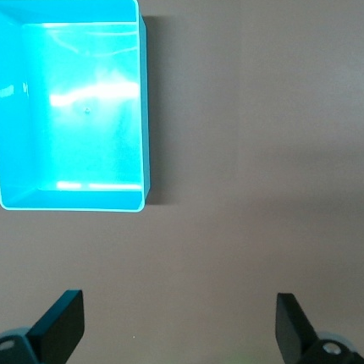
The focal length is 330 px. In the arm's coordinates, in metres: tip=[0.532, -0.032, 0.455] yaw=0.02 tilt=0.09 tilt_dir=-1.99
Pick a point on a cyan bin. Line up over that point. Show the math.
Cyan bin: pixel (143, 108)
Where the gripper would land: (204, 178)
Gap right in the image ≈ -0.097 m
Gap up in the image ≈ 0.127 m
Image right, in the arm's axes = (cos(yaw), sin(yaw)) = (cos(0.02), sin(0.02)) = (1.000, 0.020)
Image up, in the arm's axes = (-sin(yaw), cos(yaw)) = (-0.020, 1.000)
Move = gap right × image right + gap up × image up = -0.097 × (1.000, 0.020) + 0.127 × (-0.020, 1.000) = (-0.100, 0.125) m
Target = tip + move = (0.532, -0.032) + (-0.100, 0.125) = (0.432, 0.093) m
Distance to move = √((-0.100)² + 0.125²) = 0.160 m
Lined up to begin with (within 0.02 m)? 0.160 ≥ 0.02, so no
